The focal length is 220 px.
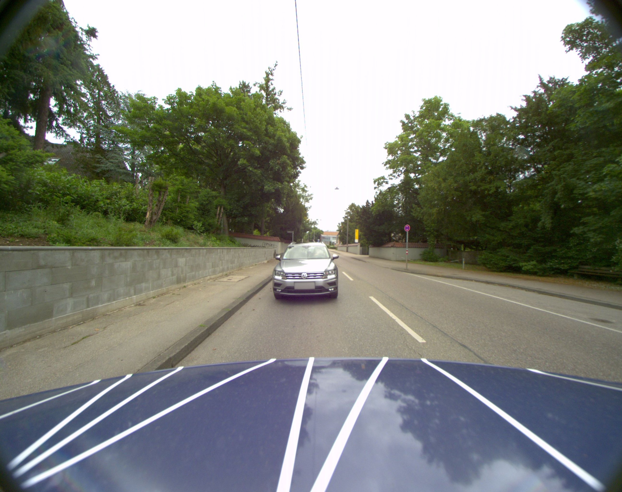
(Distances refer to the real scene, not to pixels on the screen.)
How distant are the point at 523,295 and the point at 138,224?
15530mm

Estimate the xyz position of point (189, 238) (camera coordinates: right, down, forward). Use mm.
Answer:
(-6327, -495, 11287)

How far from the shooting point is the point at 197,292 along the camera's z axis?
6.73 meters

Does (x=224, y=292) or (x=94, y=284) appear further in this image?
(x=224, y=292)

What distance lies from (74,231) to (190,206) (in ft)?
19.1

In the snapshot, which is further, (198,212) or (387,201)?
(387,201)

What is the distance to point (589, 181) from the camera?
29.1 feet

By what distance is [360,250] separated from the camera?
135 feet

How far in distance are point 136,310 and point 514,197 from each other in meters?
18.0

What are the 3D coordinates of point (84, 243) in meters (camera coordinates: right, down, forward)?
(-5.00, -0.11, 4.79)

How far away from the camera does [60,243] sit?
4859mm

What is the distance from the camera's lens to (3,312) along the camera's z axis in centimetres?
276

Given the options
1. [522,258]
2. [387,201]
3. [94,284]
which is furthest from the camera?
[387,201]

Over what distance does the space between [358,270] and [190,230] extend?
10.9 m

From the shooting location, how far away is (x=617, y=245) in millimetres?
8155

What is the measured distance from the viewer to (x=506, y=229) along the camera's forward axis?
1329cm

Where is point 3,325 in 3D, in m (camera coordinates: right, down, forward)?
(-3.89, 0.96, 2.75)

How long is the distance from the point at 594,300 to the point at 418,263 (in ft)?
46.1

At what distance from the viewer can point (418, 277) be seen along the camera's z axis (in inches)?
480

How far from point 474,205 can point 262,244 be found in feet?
62.2

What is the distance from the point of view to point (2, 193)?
405 cm

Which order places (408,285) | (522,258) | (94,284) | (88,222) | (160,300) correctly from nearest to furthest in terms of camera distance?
1. (94,284)
2. (160,300)
3. (88,222)
4. (408,285)
5. (522,258)
